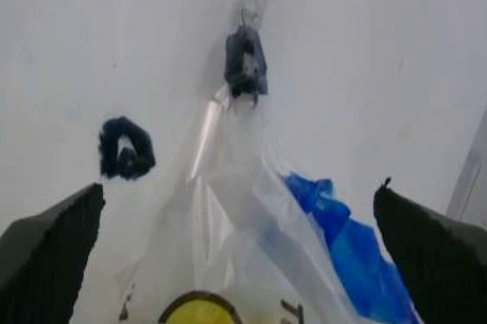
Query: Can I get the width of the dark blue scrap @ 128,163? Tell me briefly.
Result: About 0.054 meters.
